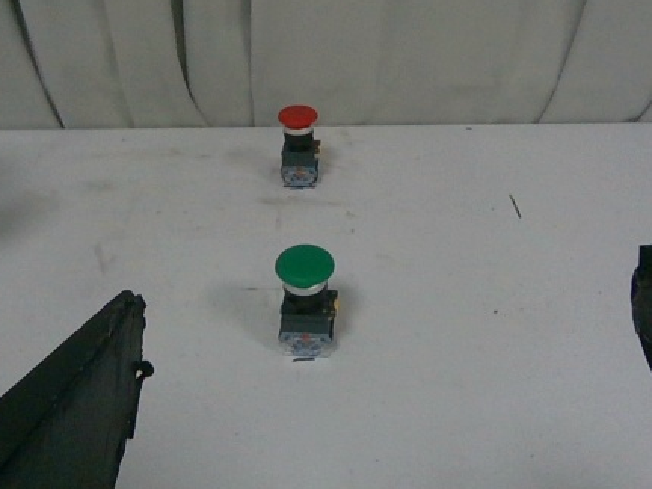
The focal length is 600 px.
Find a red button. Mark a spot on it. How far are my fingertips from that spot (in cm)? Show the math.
Where the fingertips would meet: at (363, 293), depth: about 10.0 cm
Red button: at (293, 116), depth: about 56.5 cm
Forward = object depth - fingertip depth = 56.5 - 10.0 = 46.5 cm
Right of the fingertips: about -2.9 cm
Down from the fingertips: about -6.1 cm
Distance = sqrt(forward^2 + right^2 + down^2) = sqrt(46.5^2 + (-2.9)^2 + (-6.1)^2) = 47.0 cm
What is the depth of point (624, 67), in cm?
64.4
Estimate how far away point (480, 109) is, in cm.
68.3
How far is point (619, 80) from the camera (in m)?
0.655
